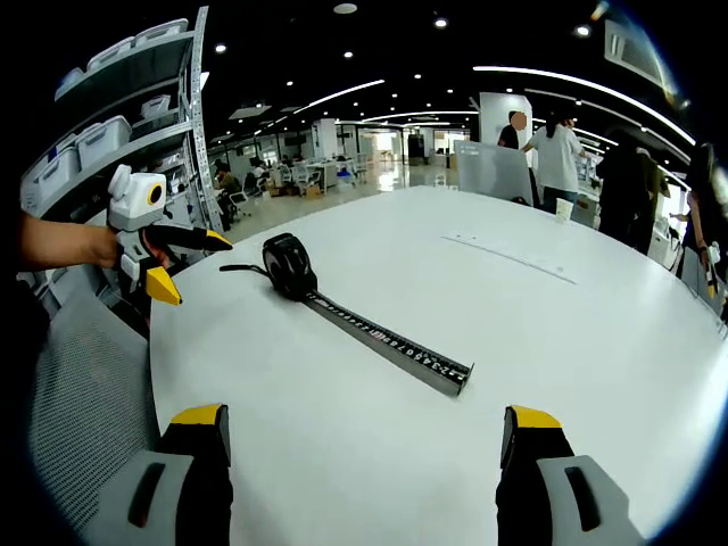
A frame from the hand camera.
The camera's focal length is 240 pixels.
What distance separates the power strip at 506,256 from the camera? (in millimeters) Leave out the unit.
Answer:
393
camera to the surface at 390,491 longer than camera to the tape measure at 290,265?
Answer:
nope
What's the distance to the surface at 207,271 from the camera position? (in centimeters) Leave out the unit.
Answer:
46.0
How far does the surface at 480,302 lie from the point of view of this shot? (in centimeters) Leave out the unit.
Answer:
29.2
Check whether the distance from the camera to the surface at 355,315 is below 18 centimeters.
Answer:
nope
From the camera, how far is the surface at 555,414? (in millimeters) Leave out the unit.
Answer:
147
